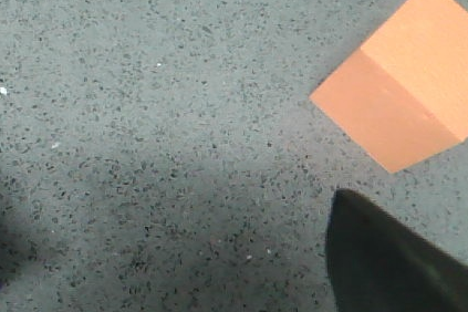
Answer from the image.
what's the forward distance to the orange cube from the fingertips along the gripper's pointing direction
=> It's 5.3 in.
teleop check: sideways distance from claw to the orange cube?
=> Maybe 4.5 in right.
